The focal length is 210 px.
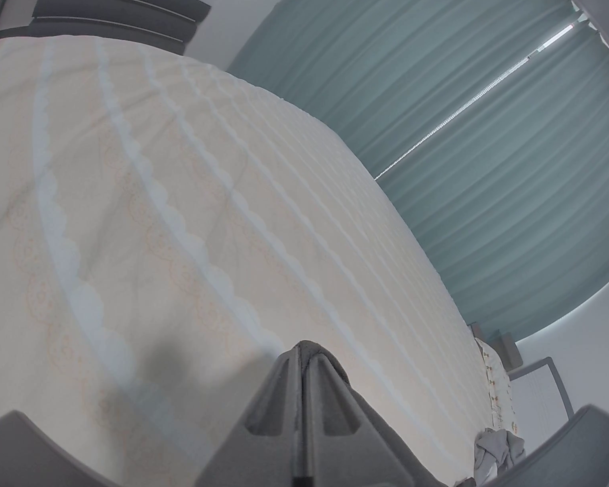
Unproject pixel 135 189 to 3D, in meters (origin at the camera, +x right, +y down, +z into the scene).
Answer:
(-0.117, -0.038, 0.117)

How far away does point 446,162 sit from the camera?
3.489 ft

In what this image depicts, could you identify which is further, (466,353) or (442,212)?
(442,212)

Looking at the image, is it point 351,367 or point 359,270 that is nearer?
point 351,367

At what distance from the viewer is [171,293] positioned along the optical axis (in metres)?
0.104

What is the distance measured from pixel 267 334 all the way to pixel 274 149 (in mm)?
284

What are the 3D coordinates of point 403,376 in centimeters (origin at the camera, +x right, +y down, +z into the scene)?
(12.8, 17.0, 22.3)

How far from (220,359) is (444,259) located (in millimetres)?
1492

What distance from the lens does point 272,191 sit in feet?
0.790

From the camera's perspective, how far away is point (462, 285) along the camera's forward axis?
1207 mm

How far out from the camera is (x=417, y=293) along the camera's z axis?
1.516 ft

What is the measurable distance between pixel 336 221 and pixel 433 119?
1.226m

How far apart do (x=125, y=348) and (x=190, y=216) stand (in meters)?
0.098

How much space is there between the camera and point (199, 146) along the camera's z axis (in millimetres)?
189

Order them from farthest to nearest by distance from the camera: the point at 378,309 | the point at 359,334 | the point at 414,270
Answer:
1. the point at 414,270
2. the point at 378,309
3. the point at 359,334

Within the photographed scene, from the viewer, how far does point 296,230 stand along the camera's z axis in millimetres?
232

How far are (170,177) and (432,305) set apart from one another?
647mm

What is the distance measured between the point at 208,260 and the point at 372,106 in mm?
1436

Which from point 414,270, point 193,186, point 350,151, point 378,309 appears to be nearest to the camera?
point 193,186

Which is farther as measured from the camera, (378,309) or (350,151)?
(350,151)

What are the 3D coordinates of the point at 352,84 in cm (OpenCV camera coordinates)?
(31.8, -104.8, 114.8)

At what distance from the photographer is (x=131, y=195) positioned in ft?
0.369

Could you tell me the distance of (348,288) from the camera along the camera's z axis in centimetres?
24.2
